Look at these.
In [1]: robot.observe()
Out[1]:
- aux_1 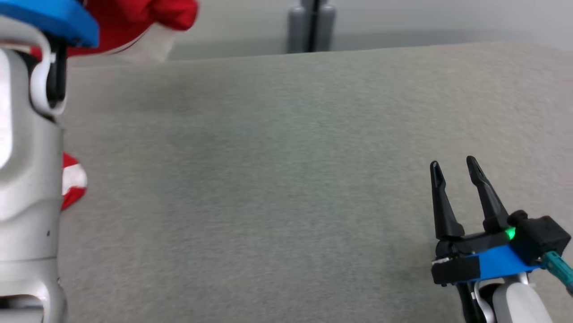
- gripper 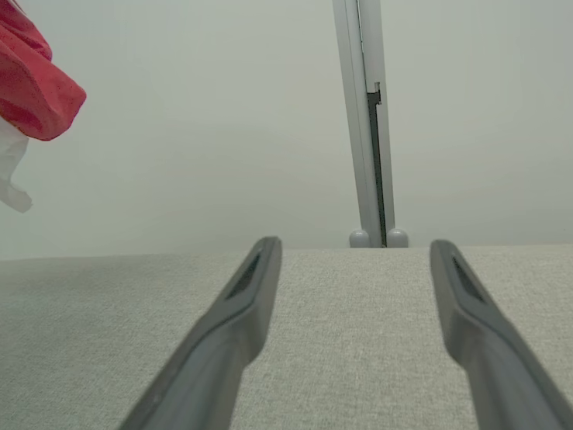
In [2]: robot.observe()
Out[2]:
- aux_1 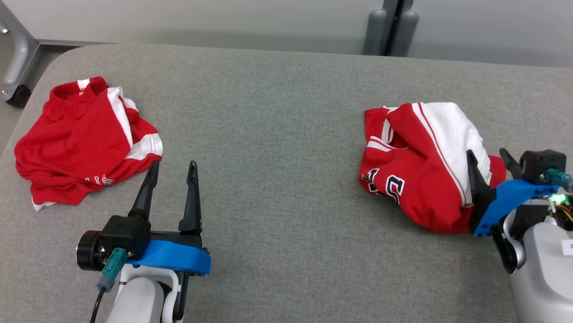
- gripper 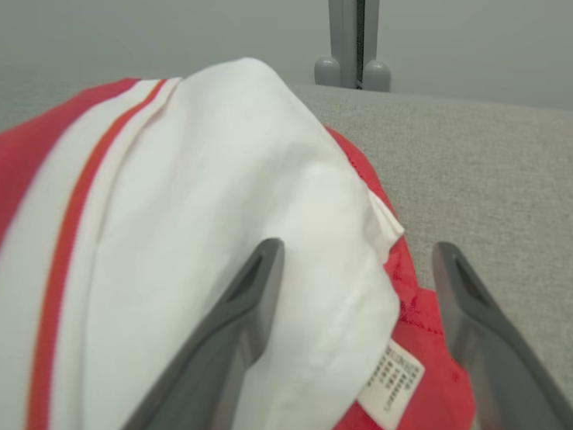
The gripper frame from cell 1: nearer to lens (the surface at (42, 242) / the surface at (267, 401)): the surface at (267, 401)
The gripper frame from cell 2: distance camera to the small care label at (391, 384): 0.108 meters
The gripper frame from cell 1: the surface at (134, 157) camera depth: 0.787 meters
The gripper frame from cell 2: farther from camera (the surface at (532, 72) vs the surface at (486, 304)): the surface at (532, 72)
